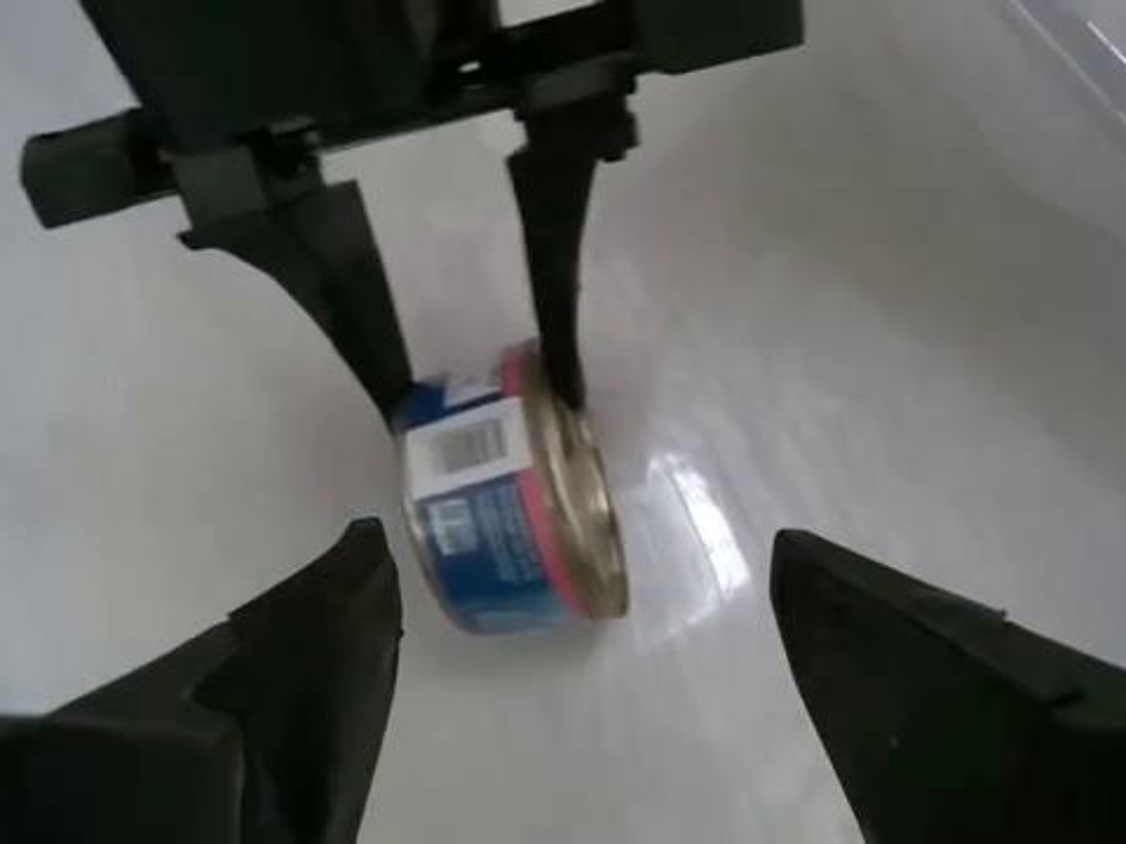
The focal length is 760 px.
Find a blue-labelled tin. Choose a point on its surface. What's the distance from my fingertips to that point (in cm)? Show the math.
Where the fingertips would meet: pixel (591, 555), depth: about 10.9 cm
Blue-labelled tin: pixel (505, 488), depth: about 20.0 cm
Ahead = object depth - fingertip depth = 20.0 - 10.9 = 9.1 cm
Right of the fingertips: about -1.4 cm
Down from the fingertips: about -0.2 cm
Total distance = sqrt(ahead^2 + right^2 + down^2) = sqrt(9.1^2 + (-1.4)^2 + (-0.2)^2) = 9.2 cm
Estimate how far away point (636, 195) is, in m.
0.327
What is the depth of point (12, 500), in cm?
29.2
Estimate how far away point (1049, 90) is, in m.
0.336
